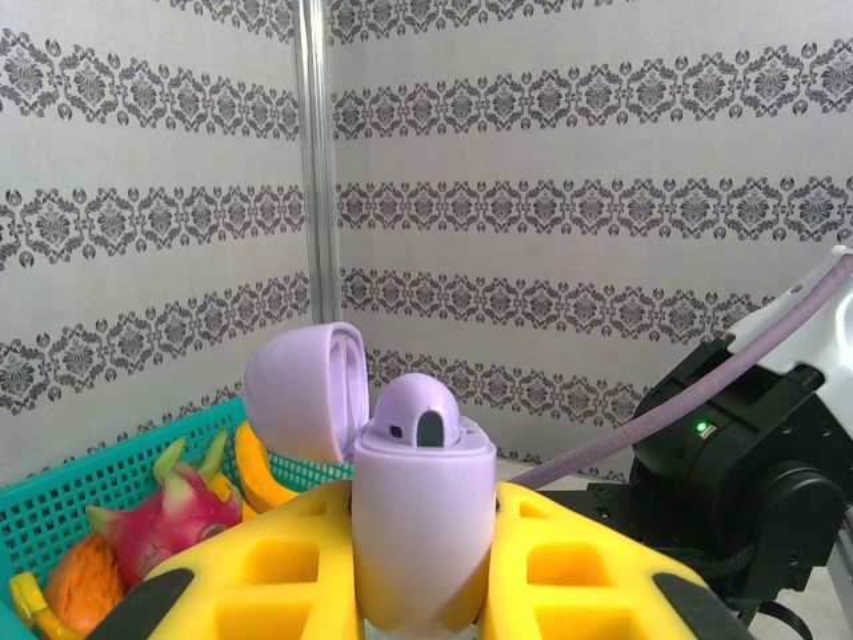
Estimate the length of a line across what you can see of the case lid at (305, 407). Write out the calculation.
True span ≈ 2.0 cm
Edge pixels: (305, 328), (305, 459)
Span in pixels = 459 - 328 = 131 px
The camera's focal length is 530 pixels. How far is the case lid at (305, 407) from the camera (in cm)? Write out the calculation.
Distance from the camera = focal length · true span / span in pixels = 530 · 2.0 / 131 = 8.1 cm
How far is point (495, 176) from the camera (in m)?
0.71
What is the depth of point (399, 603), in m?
0.06
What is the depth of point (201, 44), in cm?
63.0
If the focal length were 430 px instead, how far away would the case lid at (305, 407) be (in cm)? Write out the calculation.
Distance from the camera = focal length · true span / span in pixels = 430 · 2.0 / 131 = 6.6 cm
